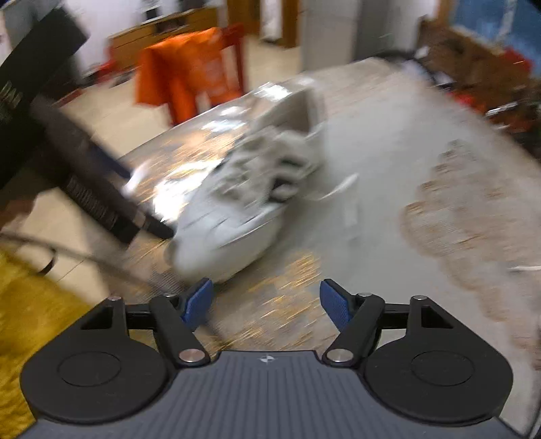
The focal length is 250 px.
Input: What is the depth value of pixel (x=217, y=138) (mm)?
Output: Approximately 341 mm
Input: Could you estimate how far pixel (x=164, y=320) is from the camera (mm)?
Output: Approximately 72 mm
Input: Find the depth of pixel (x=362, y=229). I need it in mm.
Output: Approximately 249 mm
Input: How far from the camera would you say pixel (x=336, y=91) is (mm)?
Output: Approximately 435 mm
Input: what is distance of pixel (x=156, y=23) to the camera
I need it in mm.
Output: Approximately 2328 mm
